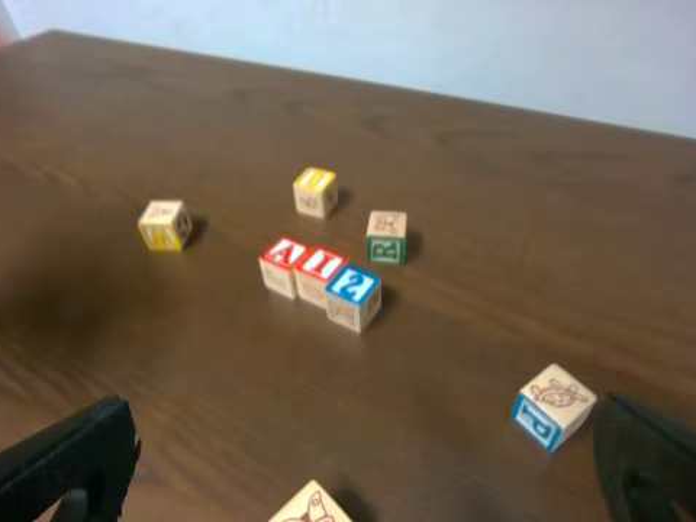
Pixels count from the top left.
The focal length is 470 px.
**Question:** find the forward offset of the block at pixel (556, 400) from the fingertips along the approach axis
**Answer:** 12.9 centimeters

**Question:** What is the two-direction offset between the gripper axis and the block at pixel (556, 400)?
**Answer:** 10.8 centimeters right / 10.5 centimeters down

